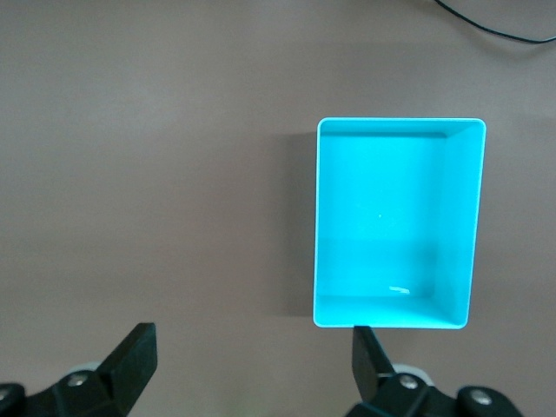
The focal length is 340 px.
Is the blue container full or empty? Empty
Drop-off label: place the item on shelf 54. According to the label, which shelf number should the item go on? The item should go on shelf 54.
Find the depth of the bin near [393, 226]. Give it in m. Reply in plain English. The bin near [393, 226] sits about 0.600 metres away.
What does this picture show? A bright blue container sits on a plain greyish surface, with black gripper parts along the bottom edge and a thin dark cable at the top right.
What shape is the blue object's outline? Rectangle with rounded corners
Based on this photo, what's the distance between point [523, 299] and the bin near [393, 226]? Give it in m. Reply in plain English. Looks like 0.279 metres.
